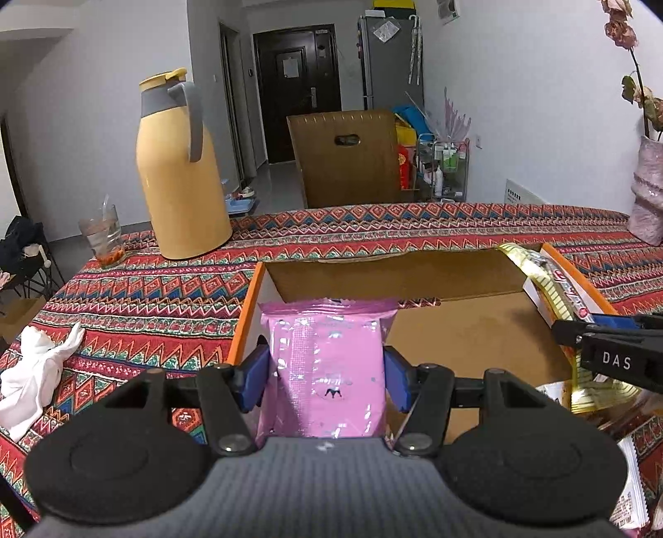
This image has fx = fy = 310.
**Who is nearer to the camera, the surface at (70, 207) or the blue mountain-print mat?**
Not in frame

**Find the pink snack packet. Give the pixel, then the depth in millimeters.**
(325, 364), 138 millimeters

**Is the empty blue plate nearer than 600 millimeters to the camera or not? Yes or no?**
Not in this picture

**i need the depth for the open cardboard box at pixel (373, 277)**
319 millimeters

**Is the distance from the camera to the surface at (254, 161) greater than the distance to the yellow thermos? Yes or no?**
Yes

